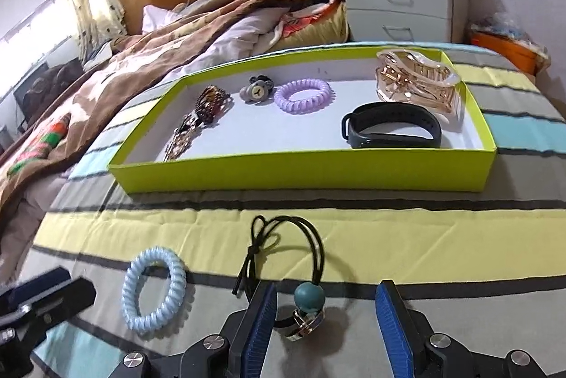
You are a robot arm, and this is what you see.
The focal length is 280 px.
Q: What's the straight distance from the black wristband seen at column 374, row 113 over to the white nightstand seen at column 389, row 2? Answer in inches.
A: I'd say 33.4 in.
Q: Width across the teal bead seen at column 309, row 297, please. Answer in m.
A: 0.013 m wide.
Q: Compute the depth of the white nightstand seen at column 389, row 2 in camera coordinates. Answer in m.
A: It's roughly 0.705 m from the lens.
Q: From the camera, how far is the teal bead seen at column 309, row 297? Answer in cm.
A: Depth: 10.9 cm.
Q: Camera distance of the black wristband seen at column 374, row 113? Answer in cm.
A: Roughly 18.4 cm.
